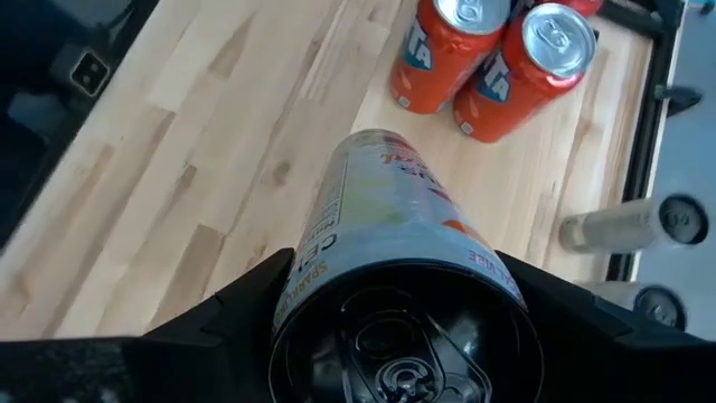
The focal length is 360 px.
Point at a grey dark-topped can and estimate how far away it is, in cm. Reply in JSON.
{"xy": [647, 223], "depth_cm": 37.4}
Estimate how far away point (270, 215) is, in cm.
46.1
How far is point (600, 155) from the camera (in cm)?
54.5
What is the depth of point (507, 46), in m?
0.25
